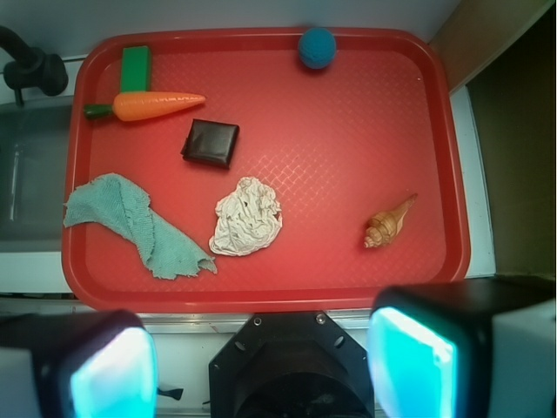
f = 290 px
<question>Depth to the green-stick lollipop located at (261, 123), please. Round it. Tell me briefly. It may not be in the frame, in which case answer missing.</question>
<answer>missing</answer>
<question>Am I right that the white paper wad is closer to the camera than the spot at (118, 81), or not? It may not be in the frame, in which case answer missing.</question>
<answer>yes</answer>
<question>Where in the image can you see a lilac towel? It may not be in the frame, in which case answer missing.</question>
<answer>missing</answer>
